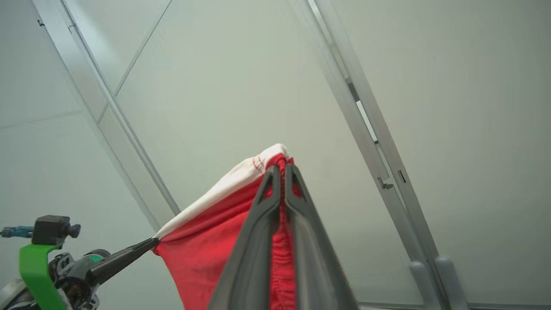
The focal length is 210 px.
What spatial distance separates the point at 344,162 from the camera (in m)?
0.450

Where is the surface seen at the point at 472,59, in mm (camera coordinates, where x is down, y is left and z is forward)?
(-133, -277, 284)

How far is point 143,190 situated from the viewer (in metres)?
0.892

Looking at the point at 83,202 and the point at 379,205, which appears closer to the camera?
the point at 379,205

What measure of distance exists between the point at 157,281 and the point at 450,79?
1.097m

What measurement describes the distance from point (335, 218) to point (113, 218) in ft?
2.735

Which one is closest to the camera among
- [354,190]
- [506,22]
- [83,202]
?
[506,22]

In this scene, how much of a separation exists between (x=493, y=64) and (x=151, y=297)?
1.162 metres

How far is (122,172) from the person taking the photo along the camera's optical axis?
2.838ft

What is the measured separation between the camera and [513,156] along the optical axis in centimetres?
31.4

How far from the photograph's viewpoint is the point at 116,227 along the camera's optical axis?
79.8 centimetres

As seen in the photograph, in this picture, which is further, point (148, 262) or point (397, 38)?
point (148, 262)

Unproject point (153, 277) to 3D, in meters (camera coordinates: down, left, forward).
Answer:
(0.496, 0.486, 0.826)

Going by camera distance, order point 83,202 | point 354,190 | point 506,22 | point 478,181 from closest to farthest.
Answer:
point 506,22
point 478,181
point 354,190
point 83,202

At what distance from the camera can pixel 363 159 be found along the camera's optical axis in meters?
0.442

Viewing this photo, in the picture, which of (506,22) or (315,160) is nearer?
(506,22)

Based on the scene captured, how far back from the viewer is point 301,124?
462 millimetres

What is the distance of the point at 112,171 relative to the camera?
84.1 centimetres

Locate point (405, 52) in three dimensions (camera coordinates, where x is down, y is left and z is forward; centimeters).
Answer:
(-15.7, -20.2, 32.2)

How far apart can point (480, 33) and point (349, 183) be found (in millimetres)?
320

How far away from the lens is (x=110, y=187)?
821 millimetres

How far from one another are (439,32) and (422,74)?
5.9 cm
